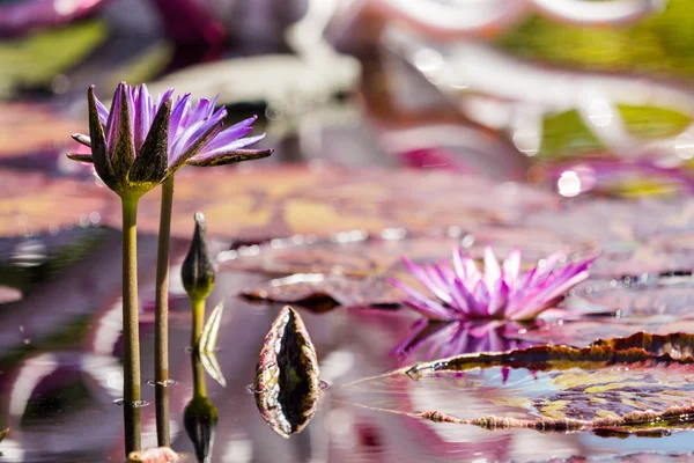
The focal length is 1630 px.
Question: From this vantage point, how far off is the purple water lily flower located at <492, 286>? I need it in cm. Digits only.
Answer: 105.3

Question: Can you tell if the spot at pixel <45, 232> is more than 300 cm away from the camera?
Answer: No

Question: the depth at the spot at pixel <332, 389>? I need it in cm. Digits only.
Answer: 93.3

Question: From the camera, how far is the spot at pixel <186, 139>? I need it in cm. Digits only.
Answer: 85.4

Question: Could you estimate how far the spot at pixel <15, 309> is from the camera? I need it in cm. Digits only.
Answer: 110.0

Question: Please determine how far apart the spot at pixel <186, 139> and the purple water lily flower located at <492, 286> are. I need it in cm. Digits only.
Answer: 28.0

